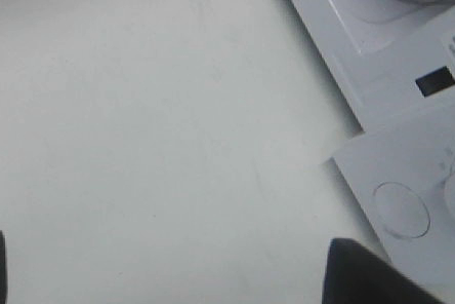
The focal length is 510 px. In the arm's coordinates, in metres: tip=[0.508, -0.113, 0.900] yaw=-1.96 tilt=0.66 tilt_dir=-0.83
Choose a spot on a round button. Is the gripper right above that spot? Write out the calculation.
Round button: at (403, 213)
Going straight down, the gripper lands at: (68, 263)
Gap right in the image ~ 0.185 m
Gap up in the image ~ 0.028 m
Image right, in the arm's axes = (cos(yaw), sin(yaw)) = (cos(-1.96), sin(-1.96)) = (-0.379, -0.925)
Image up, in the arm's axes = (-sin(yaw), cos(yaw)) = (0.925, -0.379)
Move = gap right * image right + gap up * image up = 0.185 * (-0.379, -0.925) + 0.028 * (0.925, -0.379) = (-0.044, -0.182) m
Goal = tip + move = (0.508, -0.113) + (-0.044, -0.182) = (0.464, -0.295) m
Length of the move = sqrt((-0.044)**2 + (-0.182)**2) = 0.187 m
Lined up (within 0.02 m)? 0.187 >= 0.02, so no
